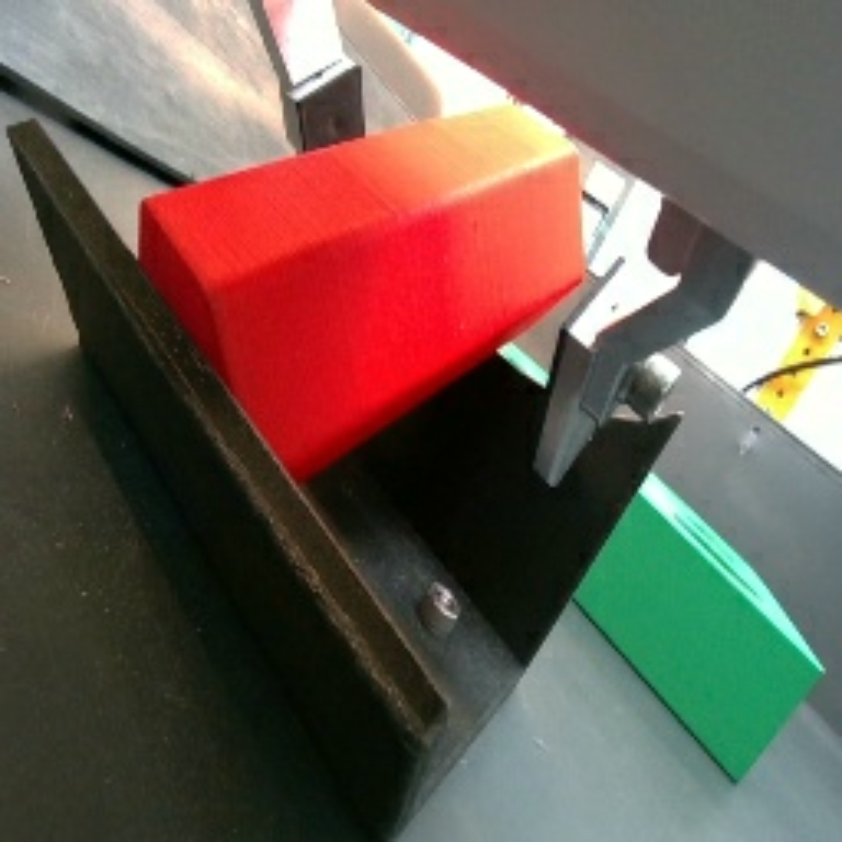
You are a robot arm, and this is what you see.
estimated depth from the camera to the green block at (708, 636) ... 216 mm
